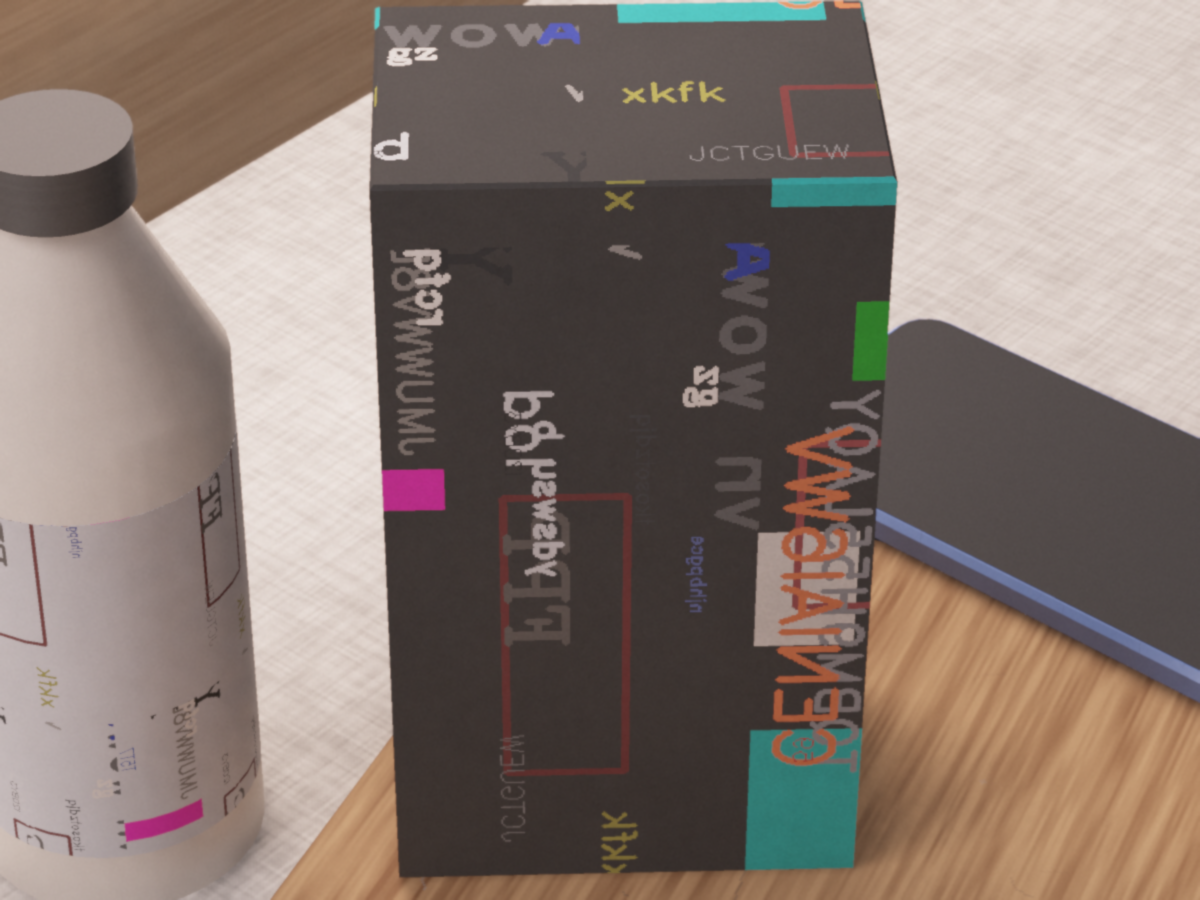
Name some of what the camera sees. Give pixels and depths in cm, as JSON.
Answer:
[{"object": "bottle", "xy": [114, 534], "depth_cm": 63.6}]

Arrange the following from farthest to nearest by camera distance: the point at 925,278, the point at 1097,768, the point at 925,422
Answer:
1. the point at 925,278
2. the point at 925,422
3. the point at 1097,768

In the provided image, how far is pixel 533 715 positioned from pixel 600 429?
71 mm

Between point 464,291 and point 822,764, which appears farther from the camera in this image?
point 822,764

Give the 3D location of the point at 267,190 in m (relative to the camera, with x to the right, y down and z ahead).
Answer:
(-0.089, -0.069, 0.911)

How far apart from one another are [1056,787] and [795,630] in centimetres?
9.1

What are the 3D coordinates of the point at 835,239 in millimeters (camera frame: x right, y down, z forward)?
(42, -37, 606)

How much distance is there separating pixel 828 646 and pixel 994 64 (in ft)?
1.129

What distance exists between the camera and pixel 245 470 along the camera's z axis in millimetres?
811

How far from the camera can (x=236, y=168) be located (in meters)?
1.035

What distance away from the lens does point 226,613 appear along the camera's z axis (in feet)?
2.189

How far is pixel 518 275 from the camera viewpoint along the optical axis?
1.994ft

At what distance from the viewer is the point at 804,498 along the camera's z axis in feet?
2.100

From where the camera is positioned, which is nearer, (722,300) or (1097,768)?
(722,300)

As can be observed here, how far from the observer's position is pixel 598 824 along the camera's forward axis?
0.688m

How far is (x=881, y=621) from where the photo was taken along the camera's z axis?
76.2cm

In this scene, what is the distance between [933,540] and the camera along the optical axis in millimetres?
773

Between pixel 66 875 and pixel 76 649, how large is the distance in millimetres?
61
